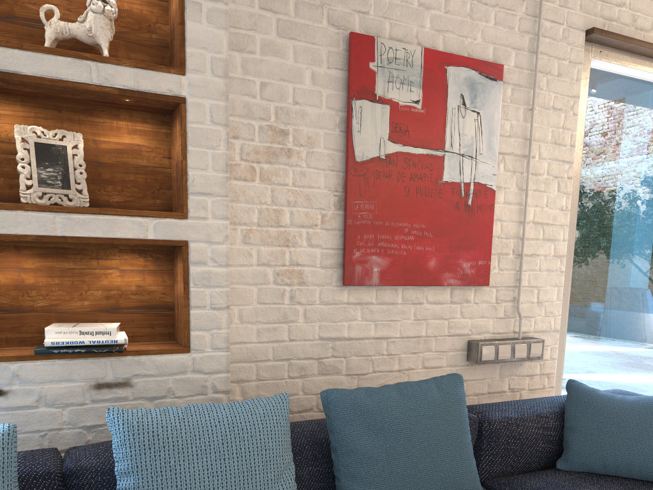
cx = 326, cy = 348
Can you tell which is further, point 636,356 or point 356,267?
point 636,356

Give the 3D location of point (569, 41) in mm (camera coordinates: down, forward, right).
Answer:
(-1422, 2572, 1123)

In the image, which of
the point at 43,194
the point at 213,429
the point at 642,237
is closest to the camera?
the point at 213,429

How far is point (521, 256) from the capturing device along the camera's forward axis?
2.62m

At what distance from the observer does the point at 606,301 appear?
3074 mm

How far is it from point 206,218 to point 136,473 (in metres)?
0.85

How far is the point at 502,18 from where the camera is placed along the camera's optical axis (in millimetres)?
2401

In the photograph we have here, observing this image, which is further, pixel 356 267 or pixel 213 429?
pixel 356 267

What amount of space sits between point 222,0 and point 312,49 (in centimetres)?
42

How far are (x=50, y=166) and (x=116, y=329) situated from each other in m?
0.53

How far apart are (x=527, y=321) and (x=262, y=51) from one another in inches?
66.7

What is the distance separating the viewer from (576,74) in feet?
8.59

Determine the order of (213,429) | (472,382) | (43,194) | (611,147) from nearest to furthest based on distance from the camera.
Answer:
(213,429)
(43,194)
(472,382)
(611,147)

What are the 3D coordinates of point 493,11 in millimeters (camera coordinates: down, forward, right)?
(-1439, 2375, 713)

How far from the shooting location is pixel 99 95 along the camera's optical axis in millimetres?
1681

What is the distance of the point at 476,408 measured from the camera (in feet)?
7.34

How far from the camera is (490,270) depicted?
2579mm

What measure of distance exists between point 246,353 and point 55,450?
75 cm

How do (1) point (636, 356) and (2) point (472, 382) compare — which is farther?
(1) point (636, 356)

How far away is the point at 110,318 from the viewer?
6.27 ft

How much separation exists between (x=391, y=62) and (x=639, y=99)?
163cm

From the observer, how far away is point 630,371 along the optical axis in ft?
10.7

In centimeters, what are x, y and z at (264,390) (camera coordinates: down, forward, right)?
(16, 219, -24)
